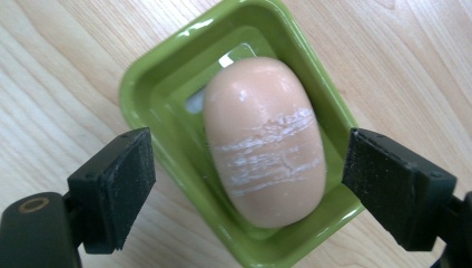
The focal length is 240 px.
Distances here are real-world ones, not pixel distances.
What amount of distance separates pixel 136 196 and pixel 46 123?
98 mm

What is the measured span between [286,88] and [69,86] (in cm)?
12.1

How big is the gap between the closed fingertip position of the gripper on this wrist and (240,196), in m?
0.029

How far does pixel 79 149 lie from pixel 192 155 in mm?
68

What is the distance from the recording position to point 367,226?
172 millimetres

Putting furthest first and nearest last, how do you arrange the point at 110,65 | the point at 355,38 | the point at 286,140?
the point at 355,38 > the point at 110,65 > the point at 286,140

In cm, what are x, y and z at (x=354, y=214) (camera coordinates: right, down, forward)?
(6.4, 4.4, 13.0)

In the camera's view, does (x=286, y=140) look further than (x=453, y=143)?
No

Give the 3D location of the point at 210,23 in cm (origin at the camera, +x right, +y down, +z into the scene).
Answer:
(-1.2, -5.0, 11.0)

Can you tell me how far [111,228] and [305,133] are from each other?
0.092m

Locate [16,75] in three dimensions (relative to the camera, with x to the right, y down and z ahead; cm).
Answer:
(-12.2, -3.2, 13.3)

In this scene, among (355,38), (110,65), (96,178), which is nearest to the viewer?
(96,178)

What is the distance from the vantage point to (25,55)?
13.3 cm

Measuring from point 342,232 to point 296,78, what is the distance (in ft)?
0.383

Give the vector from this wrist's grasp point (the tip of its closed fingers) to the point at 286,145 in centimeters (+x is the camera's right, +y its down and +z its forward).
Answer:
(1.6, -0.1, 0.7)

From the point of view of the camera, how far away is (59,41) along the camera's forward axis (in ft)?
0.441

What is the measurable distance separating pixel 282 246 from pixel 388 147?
0.285 feet

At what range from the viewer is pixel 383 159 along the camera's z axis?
3.04 inches

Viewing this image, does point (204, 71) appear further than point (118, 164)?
Yes

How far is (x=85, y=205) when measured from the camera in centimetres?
6.2

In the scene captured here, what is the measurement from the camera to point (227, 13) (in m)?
0.111

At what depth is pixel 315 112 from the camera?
14.2 centimetres

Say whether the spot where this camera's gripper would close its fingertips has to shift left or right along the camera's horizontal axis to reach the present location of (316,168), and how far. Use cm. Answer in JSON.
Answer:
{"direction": "right", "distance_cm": 3.3}

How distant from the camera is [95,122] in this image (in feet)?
0.462

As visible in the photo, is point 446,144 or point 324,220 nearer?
point 324,220

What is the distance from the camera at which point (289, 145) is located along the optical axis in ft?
0.392

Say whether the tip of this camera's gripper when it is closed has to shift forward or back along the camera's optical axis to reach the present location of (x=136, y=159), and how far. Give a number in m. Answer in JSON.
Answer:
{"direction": "back", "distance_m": 0.032}
